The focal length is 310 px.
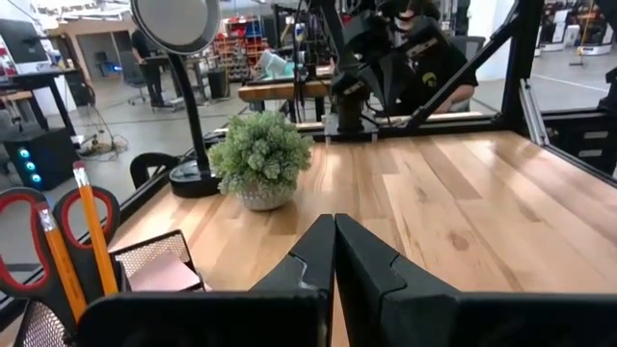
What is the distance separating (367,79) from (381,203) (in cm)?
22.1

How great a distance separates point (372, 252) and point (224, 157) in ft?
1.23

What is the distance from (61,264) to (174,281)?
12.1cm

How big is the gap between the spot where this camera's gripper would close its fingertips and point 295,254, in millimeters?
38

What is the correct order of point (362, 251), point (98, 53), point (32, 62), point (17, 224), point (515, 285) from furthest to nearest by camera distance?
1. point (98, 53)
2. point (32, 62)
3. point (17, 224)
4. point (515, 285)
5. point (362, 251)

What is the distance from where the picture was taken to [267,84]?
1.86 metres

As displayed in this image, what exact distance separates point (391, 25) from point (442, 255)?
353mm

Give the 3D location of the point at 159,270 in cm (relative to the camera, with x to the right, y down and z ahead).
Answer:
(-15.8, 9.8, 32.4)

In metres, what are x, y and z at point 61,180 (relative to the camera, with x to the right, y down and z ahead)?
(-2.381, 0.040, 2.947)

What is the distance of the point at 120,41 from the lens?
188.29 inches

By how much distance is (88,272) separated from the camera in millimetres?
211

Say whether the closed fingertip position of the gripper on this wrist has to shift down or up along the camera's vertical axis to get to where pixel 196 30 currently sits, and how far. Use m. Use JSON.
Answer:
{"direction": "up", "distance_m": 0.239}

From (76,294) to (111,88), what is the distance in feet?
19.50

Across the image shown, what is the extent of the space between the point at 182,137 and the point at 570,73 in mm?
4845

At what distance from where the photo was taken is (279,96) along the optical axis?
5.781 feet

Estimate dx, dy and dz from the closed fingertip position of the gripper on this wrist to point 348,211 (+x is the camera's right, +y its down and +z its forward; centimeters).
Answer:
(4.4, 3.1, 33.9)

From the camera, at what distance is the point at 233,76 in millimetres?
5114

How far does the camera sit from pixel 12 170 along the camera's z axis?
120.11 inches

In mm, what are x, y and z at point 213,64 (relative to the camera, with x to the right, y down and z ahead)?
(-1599, -1852, 5123)

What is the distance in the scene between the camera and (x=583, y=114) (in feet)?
2.30

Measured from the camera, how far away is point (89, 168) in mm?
3229

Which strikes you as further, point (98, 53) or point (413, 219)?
point (98, 53)

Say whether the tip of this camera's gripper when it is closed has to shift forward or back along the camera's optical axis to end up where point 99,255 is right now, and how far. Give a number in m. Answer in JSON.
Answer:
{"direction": "forward", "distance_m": 0.099}

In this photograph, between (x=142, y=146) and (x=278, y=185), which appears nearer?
(x=278, y=185)

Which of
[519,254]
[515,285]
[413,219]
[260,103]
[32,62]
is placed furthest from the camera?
[32,62]

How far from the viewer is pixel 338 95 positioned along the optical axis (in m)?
0.69
